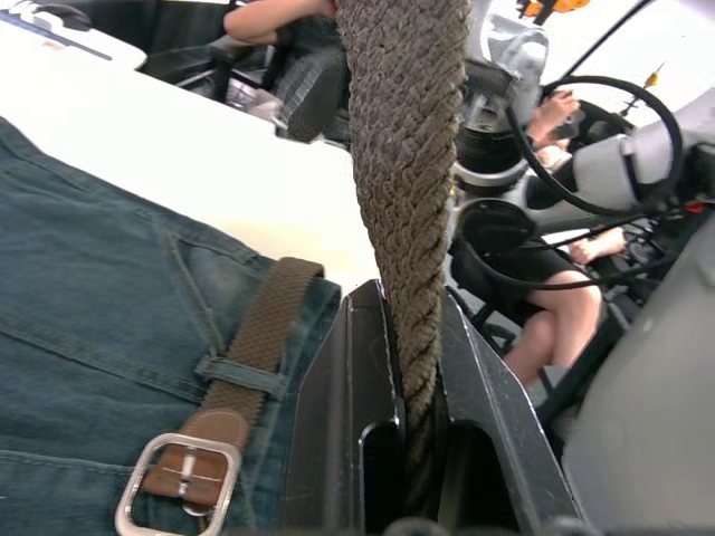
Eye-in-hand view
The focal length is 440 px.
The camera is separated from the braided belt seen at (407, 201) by 6.8 centimeters.
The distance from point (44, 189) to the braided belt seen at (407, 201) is 34.3 centimeters.
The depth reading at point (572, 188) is 33.0 centimeters.
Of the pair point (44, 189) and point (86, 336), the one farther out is point (44, 189).
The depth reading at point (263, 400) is 24.2 centimeters.
